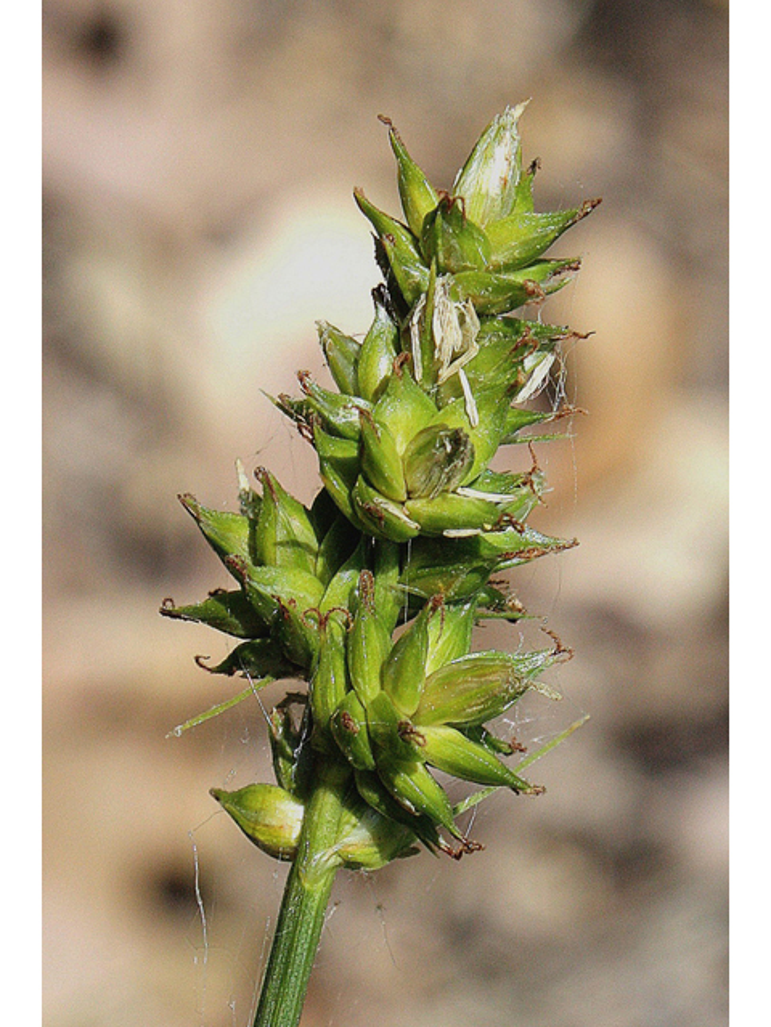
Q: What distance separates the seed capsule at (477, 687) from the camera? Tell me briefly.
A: The seed capsule at (477, 687) appears at a camera distance of 4.9 centimetres.
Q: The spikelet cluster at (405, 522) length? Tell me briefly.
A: Measured end to end, the spikelet cluster at (405, 522) is approximately 2.5 centimetres.
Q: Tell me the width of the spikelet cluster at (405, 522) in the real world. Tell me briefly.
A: Width-wise, the spikelet cluster at (405, 522) comes in at 1.3 centimetres.
